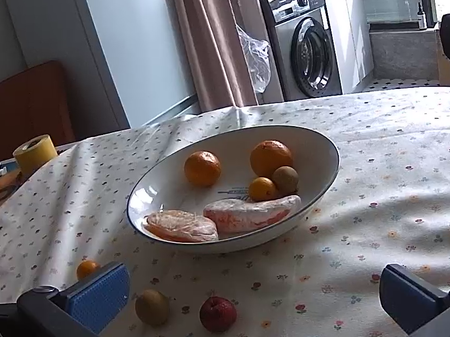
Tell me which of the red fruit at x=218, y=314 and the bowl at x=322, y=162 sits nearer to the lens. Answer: The red fruit, by the look of it.
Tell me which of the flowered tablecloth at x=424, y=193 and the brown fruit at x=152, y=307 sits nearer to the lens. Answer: The brown fruit, by the look of it.
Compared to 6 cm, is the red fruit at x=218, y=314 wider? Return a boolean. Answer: False
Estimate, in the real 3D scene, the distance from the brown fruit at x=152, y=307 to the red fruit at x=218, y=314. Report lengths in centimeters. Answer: Roughly 5.1 cm in a straight line.
